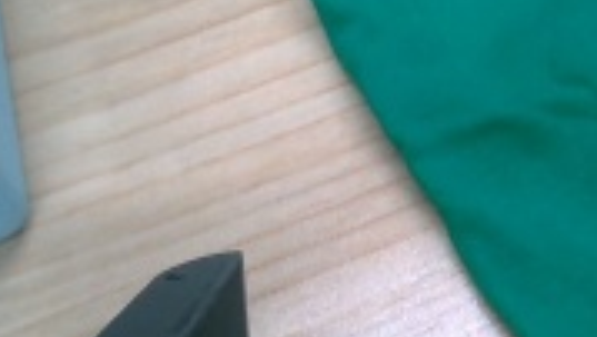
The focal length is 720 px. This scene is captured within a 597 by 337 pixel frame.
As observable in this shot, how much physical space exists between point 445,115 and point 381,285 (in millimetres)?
29

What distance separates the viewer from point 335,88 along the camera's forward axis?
139 millimetres

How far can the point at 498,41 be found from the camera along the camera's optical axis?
127 mm

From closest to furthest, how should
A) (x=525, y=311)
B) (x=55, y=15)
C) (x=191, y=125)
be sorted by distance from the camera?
(x=525, y=311)
(x=191, y=125)
(x=55, y=15)

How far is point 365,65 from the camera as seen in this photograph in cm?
13.2

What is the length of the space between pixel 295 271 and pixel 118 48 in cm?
6.6

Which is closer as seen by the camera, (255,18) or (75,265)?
(75,265)

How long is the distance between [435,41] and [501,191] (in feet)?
0.122

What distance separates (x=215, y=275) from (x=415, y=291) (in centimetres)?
4.0

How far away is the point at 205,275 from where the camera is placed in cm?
8.7

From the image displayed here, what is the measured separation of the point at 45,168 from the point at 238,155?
0.036 m

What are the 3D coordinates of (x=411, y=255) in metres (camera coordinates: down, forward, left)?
(0.014, 0.117, -0.019)

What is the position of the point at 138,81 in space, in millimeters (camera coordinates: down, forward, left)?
(-17, 151, 31)

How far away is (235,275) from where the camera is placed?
0.290ft

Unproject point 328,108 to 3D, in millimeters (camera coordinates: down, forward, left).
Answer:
(-11, 138, -6)

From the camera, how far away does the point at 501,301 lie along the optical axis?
0.097 metres

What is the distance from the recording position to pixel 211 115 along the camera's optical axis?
143mm

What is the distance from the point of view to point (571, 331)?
0.291 feet

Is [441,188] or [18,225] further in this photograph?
[18,225]

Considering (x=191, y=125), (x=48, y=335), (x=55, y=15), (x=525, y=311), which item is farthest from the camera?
(x=55, y=15)

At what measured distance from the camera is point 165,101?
14.7 cm

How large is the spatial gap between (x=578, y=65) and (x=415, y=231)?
1.55 inches
